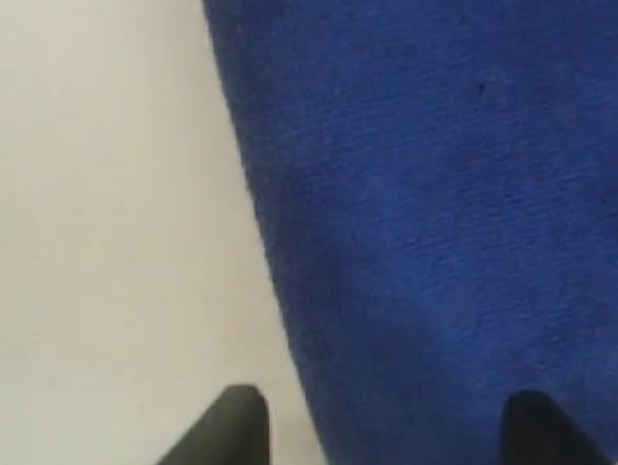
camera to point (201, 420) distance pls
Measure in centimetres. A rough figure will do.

About 10 cm.

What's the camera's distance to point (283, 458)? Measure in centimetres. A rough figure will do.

Depth: 14 cm.

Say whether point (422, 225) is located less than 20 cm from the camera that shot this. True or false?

True.

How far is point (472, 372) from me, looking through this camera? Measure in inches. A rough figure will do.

It's about 5 in away.

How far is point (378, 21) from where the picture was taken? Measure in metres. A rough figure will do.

0.13 m or so.

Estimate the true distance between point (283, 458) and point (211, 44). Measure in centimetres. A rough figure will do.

About 7 cm.

